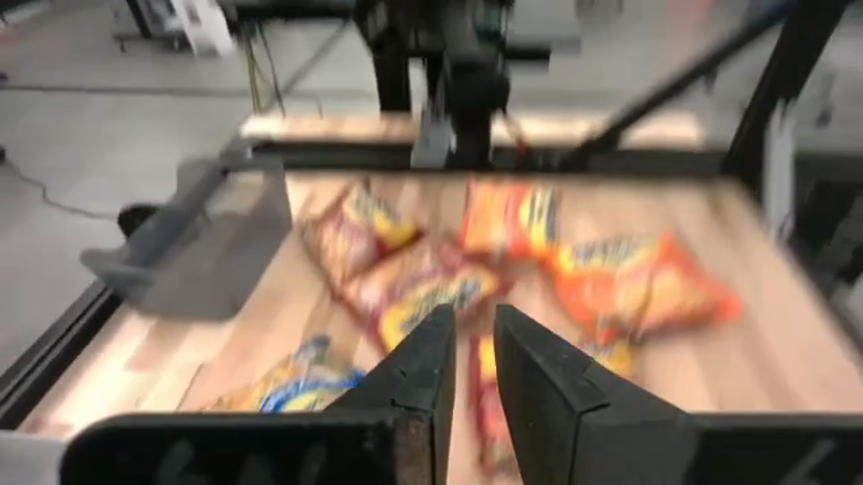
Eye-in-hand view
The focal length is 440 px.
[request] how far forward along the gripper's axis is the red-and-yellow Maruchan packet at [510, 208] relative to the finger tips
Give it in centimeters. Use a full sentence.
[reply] The approach-axis offset between the TCP and the red-and-yellow Maruchan packet at [510, 208] is 40.4 centimeters.
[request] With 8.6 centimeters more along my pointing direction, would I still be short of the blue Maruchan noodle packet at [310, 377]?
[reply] yes
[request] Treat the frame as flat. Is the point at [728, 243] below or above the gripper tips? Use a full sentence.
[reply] The point at [728, 243] appears above the gripper tips in the frame.
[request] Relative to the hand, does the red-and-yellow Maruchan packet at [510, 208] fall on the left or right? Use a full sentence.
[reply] Relative to the gripper, the red-and-yellow Maruchan packet at [510, 208] is on the right.
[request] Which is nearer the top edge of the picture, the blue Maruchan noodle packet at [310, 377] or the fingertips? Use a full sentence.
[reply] The fingertips are nearer the top of the picture than the blue Maruchan noodle packet at [310, 377].
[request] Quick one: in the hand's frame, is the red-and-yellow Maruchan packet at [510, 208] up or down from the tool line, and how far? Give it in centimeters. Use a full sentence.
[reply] For the arm to point straight at the red-and-yellow Maruchan packet at [510, 208], its up/down shift in the gripper's frame is 7.8 centimeters down.
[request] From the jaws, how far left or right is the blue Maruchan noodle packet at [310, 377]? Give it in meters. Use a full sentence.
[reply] The lateral shift required before the jaws line up with the blue Maruchan noodle packet at [310, 377] is 0.111 meters to the left.
